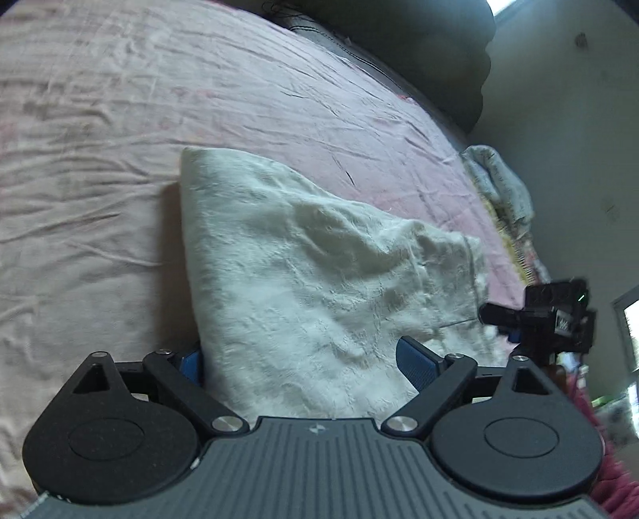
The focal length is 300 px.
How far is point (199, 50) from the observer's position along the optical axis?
26.2 cm

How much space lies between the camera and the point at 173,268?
5.46 inches

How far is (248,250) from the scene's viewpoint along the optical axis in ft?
0.462

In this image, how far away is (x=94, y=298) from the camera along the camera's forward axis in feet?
0.348

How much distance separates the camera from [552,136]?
1433 mm

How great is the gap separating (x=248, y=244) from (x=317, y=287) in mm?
47

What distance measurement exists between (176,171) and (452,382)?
187mm

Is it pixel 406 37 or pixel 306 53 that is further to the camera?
pixel 406 37

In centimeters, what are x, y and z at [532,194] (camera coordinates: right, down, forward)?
(148.0, -50.5, 160.8)

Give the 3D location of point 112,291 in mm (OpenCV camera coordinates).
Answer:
(-94, 11, 113)

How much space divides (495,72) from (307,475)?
2360mm

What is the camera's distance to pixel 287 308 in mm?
144

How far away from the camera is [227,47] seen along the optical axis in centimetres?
30.6

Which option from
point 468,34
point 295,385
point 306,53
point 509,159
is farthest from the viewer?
point 509,159

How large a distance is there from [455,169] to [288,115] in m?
0.562

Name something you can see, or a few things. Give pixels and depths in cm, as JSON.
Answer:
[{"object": "folded cream-white pants", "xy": [320, 280], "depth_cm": 16.9}, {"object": "pink bedsheet", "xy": [120, 120], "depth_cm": 15.6}, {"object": "dark headboard", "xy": [439, 60], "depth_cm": 135.6}]

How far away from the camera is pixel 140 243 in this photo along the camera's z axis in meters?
0.134

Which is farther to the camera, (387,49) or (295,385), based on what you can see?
(387,49)
